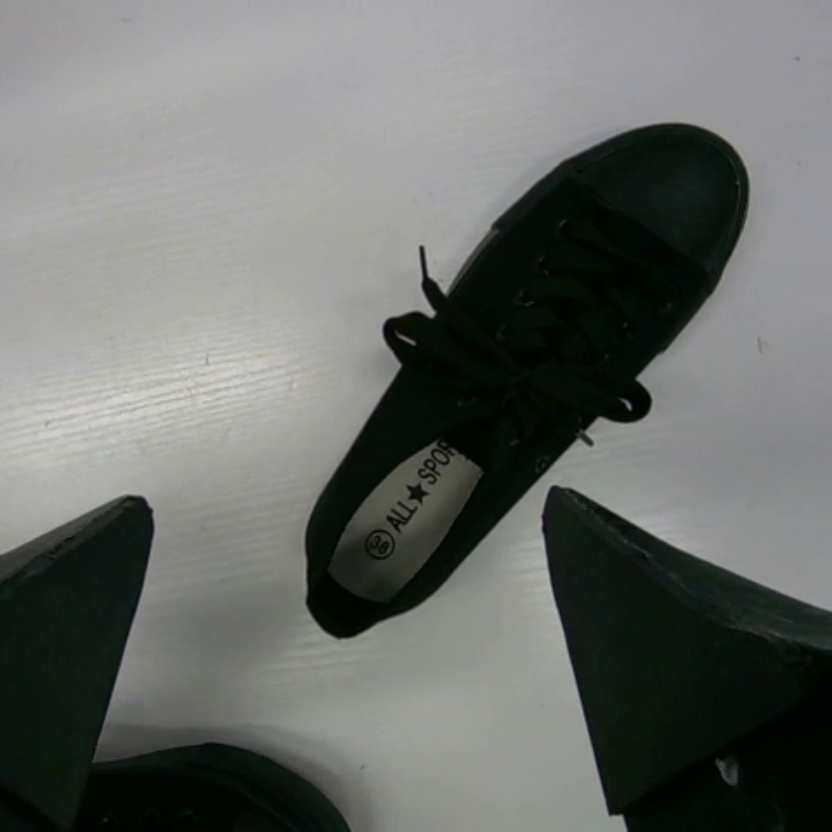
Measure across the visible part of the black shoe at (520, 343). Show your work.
Real size ≈ 22.9 cm
Edges: (309, 522), (739, 160)
Size in pixels = √((739 − 309)² + (522 − 160)²) = 562 px
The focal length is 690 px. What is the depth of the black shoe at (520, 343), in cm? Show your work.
Distance from the camera = focal length × real size ÷ size in pixels = 690 × 22.9 ÷ 562 = 28.1 cm
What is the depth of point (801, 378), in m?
0.308
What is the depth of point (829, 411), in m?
0.308
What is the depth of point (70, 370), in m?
0.334
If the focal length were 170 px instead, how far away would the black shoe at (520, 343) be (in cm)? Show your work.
Distance from the camera = focal length × real size ÷ size in pixels = 170 × 22.9 ÷ 562 = 6.9 cm
